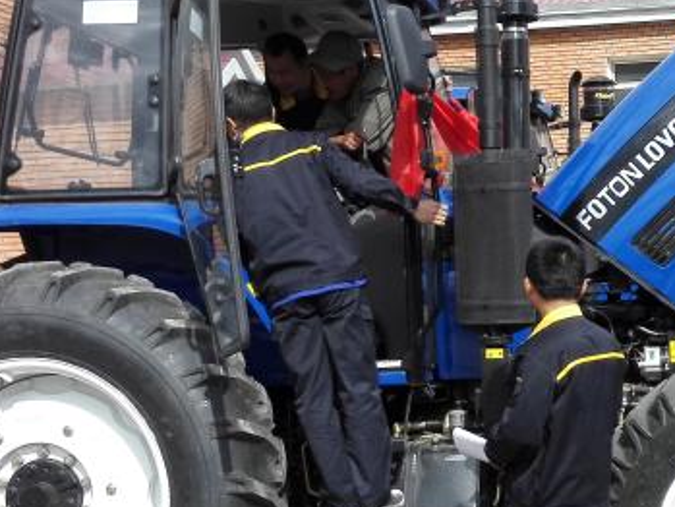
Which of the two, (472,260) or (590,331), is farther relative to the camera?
(472,260)

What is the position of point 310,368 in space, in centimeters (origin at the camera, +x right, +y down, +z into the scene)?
(-9, 38, 426)

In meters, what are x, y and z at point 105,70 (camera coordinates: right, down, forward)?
(-0.82, -0.66, 4.83)

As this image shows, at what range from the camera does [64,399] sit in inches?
175

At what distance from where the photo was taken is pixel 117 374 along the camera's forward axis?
13.9ft

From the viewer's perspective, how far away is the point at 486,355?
447 cm

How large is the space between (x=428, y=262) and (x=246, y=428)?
1.01 meters

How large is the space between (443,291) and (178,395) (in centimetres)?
109

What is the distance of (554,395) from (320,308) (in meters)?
1.01

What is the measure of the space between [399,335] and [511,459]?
1163 millimetres

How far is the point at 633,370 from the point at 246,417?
5.11 feet

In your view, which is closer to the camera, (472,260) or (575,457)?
(575,457)

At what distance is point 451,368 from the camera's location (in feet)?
15.5

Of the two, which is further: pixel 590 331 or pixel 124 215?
pixel 124 215

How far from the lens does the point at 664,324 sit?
4.78 metres

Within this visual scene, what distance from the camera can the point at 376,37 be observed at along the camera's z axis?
4.85 m

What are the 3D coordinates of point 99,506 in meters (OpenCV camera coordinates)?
(-0.78, 0.84, 4.39)

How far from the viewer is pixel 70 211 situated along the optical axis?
462 centimetres

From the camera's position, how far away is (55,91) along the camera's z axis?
4.88m

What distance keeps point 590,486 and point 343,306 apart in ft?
3.66

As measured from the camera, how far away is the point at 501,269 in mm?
4346
